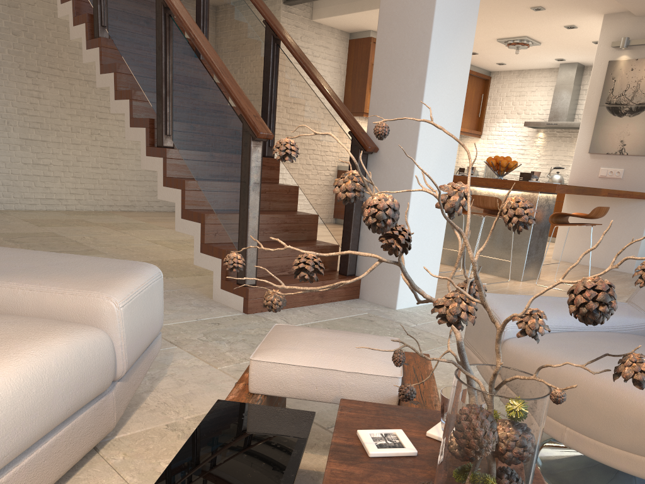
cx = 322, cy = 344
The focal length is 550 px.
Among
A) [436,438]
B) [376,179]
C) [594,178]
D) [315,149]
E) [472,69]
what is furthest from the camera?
[472,69]

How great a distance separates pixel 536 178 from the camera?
5092mm

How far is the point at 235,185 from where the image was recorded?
3.31 m

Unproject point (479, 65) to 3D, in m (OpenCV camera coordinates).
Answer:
(2.79, -4.94, 9.74)

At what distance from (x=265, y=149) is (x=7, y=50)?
4.55 meters

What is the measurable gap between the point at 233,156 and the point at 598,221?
16.9 ft

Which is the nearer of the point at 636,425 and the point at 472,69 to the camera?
the point at 636,425

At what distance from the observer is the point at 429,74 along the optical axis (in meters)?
3.33

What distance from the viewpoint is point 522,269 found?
207 inches

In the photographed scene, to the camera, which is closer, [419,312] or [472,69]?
[419,312]

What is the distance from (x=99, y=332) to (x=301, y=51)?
3.27 m

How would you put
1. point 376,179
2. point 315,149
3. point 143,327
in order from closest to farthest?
point 143,327, point 376,179, point 315,149

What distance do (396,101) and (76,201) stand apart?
576cm

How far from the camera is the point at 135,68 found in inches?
156

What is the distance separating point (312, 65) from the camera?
13.0ft

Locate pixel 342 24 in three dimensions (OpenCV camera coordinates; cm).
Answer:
(29, -451, 775)

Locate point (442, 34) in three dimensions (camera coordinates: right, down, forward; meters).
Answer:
(0.73, -1.87, 3.32)

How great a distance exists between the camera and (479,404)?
2.11 ft

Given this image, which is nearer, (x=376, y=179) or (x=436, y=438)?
(x=436, y=438)

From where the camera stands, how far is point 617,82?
626 centimetres

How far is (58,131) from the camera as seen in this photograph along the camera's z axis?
7307 millimetres

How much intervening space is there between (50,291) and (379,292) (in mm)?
2546

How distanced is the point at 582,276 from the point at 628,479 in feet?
15.6
